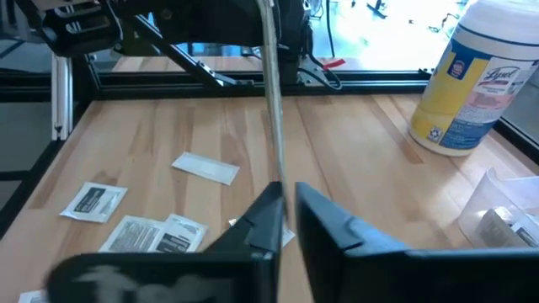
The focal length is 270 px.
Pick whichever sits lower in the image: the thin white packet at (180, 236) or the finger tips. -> In the image, the thin white packet at (180, 236) appears lower than the finger tips.
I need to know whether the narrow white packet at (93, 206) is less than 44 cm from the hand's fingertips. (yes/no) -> yes
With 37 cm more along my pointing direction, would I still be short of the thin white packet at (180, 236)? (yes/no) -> no
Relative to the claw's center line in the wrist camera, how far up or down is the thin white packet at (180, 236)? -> Nudge it 13.9 cm down.
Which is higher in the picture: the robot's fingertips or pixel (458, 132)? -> In the picture, pixel (458, 132) appears higher than the robot's fingertips.
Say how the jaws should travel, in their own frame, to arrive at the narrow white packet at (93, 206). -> Shift 21.8 cm left, 12.1 cm down and 18.1 cm forward.
